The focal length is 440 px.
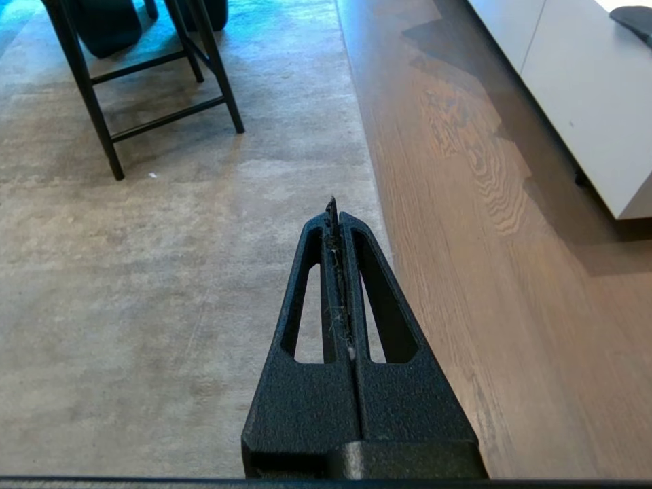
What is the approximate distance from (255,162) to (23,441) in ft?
2.93

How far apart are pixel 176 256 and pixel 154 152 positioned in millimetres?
448

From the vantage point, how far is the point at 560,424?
0.83 metres

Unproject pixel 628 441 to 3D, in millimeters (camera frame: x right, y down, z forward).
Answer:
(539, 352, 807)

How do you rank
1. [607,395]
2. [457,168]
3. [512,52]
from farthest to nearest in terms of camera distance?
[512,52] > [457,168] > [607,395]

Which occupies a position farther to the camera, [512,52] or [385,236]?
[512,52]

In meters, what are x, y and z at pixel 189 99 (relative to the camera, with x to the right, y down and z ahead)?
(-0.487, -0.516, 1.534)

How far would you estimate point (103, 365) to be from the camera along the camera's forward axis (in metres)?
0.92

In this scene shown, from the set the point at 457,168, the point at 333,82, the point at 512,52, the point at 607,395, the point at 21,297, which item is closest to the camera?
the point at 607,395

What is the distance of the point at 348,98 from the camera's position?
149.8 cm

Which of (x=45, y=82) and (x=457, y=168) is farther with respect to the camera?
(x=45, y=82)

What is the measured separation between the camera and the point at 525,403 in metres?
0.85

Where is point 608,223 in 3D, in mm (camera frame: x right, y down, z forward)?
(695, -50, 1119)

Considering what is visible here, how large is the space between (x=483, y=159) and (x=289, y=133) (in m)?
0.59

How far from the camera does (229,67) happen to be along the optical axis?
1618mm

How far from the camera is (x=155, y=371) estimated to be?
90.8 centimetres

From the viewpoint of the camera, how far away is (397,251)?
108.3 cm

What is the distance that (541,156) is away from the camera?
4.211ft

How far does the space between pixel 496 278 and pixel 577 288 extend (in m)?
0.17

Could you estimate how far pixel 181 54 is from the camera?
146.5 centimetres

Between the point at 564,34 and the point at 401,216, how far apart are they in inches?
23.23

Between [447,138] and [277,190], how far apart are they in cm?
54.1

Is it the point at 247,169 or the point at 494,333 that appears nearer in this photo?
the point at 494,333
